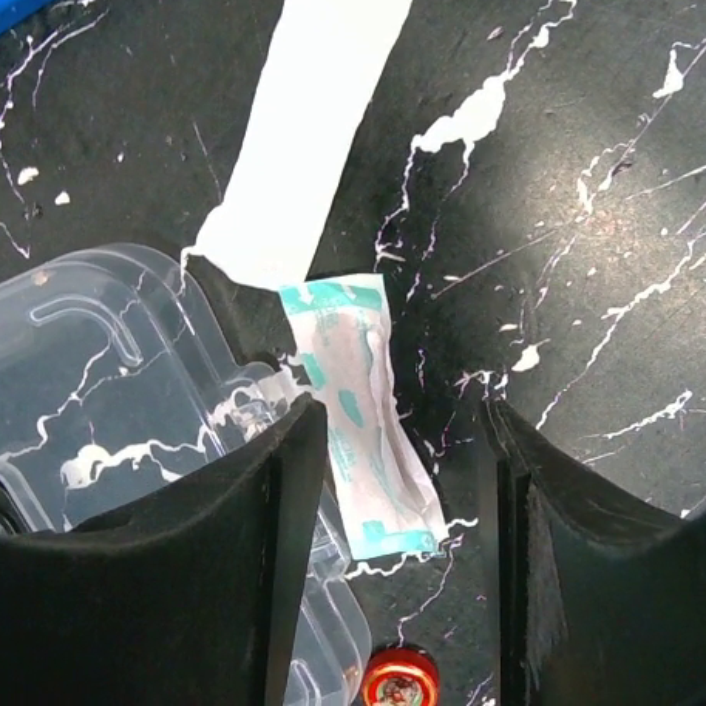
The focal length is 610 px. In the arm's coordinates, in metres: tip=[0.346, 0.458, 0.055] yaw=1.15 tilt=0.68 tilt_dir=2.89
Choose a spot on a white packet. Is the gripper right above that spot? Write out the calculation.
White packet: at (340, 315)
Going straight down, the gripper lands at: (415, 374)
Gap right in the picture ~ -0.022 m
Gap up in the picture ~ 0.018 m
Picture right, in the arm's axes = (cos(yaw), sin(yaw)) = (cos(1.15), sin(1.15)) = (0.408, 0.913)
Picture up, in the arm's axes = (-sin(yaw), cos(yaw)) = (-0.913, 0.408)
Move = gap right * picture right + gap up * picture up = -0.022 * (0.408, 0.913) + 0.018 * (-0.913, 0.408) = (-0.025, -0.013) m
New position = tip + move = (0.346, 0.458) + (-0.025, -0.013) = (0.321, 0.445) m
Length of the move = sqrt((-0.025)**2 + (-0.013)**2) = 0.028 m
Lined up (within 0.02 m)? 0.028 >= 0.02, so no
